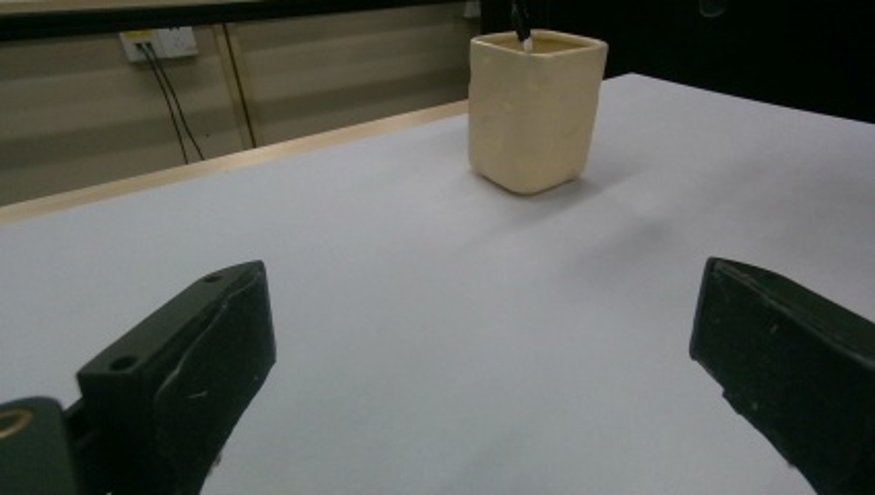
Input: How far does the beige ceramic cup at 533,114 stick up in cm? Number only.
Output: 10.8
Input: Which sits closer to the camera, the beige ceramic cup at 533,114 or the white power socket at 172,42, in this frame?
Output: beige ceramic cup
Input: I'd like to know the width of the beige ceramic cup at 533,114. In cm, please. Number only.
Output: 9.6
